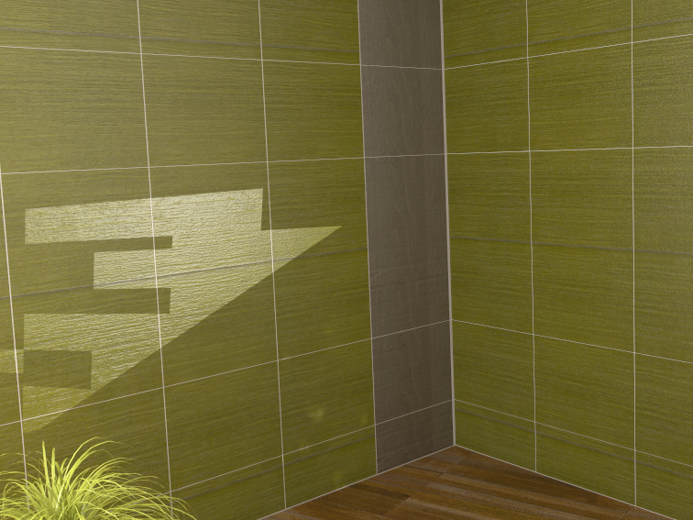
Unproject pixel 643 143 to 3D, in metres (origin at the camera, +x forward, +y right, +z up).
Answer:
(3.16, 1.18, 0.46)

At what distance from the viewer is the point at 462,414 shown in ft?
13.6

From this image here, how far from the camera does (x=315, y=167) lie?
11.6ft

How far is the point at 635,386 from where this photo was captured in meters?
3.32

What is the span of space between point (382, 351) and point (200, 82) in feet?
4.94

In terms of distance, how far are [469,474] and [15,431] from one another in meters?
2.02

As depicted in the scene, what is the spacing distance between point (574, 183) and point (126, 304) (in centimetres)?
189

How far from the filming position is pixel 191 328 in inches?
126

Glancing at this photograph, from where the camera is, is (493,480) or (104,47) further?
(493,480)

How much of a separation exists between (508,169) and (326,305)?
3.43 ft

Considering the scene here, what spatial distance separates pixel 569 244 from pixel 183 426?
1.78 m

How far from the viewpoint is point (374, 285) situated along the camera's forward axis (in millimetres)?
3783

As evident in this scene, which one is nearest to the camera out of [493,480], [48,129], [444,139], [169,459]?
[48,129]

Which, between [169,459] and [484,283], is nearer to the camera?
[169,459]

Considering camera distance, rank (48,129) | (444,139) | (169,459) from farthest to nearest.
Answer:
(444,139), (169,459), (48,129)

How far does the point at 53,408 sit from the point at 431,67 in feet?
7.45

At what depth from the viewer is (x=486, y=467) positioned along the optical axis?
3.90 meters

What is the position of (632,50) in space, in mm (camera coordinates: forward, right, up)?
(3153, 1132, 828)

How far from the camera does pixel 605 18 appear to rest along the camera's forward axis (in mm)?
3224

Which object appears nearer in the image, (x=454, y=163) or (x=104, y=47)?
(x=104, y=47)

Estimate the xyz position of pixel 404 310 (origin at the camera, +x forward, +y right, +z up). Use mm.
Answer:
(3914, 281, -242)

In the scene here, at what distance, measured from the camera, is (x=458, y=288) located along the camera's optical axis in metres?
4.06

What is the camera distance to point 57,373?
9.51 feet
